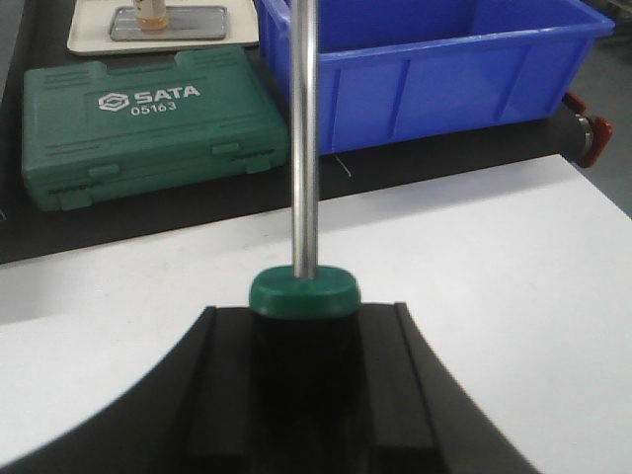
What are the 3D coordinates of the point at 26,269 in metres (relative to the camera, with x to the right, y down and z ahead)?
(-0.361, 0.070, 0.629)

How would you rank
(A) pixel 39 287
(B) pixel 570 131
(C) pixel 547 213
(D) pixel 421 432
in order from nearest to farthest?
(D) pixel 421 432 < (A) pixel 39 287 < (C) pixel 547 213 < (B) pixel 570 131

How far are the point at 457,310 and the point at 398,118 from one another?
0.300 meters

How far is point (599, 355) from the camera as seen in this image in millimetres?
573

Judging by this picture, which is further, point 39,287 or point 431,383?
point 39,287

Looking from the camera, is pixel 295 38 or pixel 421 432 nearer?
pixel 421 432

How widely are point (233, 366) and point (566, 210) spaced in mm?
773

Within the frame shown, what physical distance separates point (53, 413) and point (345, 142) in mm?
508

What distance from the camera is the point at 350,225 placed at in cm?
70.6

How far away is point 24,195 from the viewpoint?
0.639 metres

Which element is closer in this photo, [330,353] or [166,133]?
[330,353]

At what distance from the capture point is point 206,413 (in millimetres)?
78

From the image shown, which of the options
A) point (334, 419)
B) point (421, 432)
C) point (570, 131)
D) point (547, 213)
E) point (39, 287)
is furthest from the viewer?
point (570, 131)

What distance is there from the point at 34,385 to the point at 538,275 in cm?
62.3

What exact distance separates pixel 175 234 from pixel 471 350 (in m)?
0.411

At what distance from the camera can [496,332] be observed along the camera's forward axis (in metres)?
0.591

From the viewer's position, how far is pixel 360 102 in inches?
27.46

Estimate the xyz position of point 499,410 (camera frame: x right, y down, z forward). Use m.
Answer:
(0.204, 0.209, 0.523)

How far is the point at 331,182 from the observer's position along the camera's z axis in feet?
2.430

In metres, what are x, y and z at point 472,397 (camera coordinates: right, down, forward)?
(0.178, 0.198, 0.530)

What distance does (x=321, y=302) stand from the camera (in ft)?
0.338

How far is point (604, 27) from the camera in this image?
71.9 cm

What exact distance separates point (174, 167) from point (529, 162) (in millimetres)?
577
